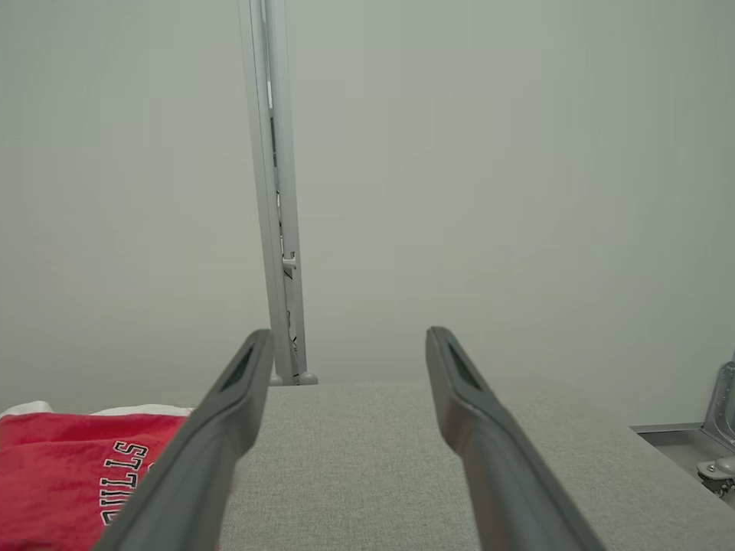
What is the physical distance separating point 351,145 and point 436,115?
0.519ft

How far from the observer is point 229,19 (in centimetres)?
63.2

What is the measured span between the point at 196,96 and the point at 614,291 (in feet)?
2.912

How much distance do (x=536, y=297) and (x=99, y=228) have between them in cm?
86.3

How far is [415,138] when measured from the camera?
708mm

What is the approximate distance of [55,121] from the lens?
632 millimetres

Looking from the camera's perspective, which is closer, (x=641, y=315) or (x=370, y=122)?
(x=370, y=122)

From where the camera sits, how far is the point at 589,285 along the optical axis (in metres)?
0.796

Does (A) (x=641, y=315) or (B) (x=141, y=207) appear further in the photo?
(A) (x=641, y=315)

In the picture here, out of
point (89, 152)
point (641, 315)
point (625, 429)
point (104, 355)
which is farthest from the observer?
point (641, 315)

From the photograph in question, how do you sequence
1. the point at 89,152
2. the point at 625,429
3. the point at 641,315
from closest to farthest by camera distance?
1. the point at 625,429
2. the point at 89,152
3. the point at 641,315

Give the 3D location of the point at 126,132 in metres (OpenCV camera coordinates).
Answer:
(-0.422, -0.251, 0.649)

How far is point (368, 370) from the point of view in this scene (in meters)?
0.803

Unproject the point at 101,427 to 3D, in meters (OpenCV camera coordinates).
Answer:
(-0.202, 0.115, 0.263)

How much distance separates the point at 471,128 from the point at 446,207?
0.474ft

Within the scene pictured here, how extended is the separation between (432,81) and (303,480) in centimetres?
66.3

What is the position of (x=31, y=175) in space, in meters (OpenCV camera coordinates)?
(-0.605, -0.182, 0.645)

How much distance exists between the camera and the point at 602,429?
0.407 metres

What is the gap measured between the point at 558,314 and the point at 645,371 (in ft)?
0.869

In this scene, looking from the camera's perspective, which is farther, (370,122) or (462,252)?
(462,252)

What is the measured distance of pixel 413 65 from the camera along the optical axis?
683mm

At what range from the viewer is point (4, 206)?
64.9cm

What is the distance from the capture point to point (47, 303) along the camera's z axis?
2.276ft
